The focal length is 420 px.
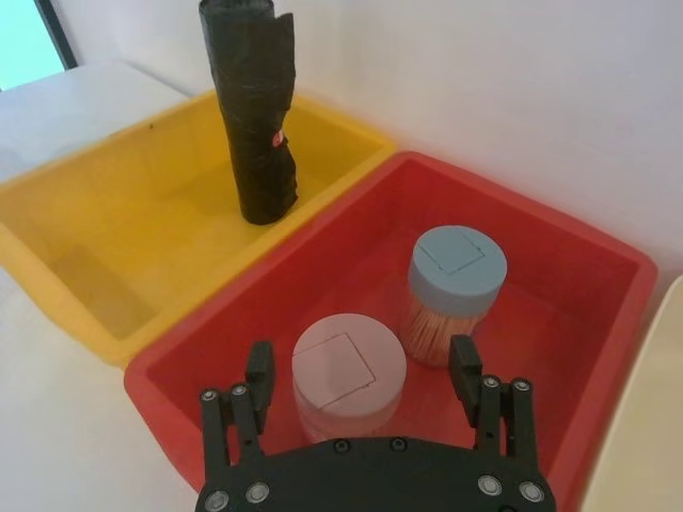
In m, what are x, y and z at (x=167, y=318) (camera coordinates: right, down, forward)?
(-0.087, 0.032, 0.209)

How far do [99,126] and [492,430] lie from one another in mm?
491

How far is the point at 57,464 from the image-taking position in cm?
22.9

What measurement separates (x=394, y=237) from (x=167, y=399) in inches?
8.49

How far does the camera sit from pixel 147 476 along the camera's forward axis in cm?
22.7

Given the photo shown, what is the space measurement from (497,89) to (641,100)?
81 mm

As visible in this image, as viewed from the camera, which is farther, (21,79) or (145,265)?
(21,79)

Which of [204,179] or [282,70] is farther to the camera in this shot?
[204,179]

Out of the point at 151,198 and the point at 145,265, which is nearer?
the point at 145,265

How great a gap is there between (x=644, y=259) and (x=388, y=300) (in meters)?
0.158

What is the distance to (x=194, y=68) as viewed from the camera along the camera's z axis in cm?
48.0

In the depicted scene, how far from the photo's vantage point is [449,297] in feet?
0.695

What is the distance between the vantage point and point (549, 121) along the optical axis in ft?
0.866

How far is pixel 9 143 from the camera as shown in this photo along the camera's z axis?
0.430 metres

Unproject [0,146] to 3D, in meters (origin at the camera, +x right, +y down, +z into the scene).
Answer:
(-0.350, -0.111, 0.427)

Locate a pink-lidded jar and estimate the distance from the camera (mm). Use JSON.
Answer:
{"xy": [348, 372], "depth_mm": 178}

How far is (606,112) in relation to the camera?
0.240 m

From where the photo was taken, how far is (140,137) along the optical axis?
331mm
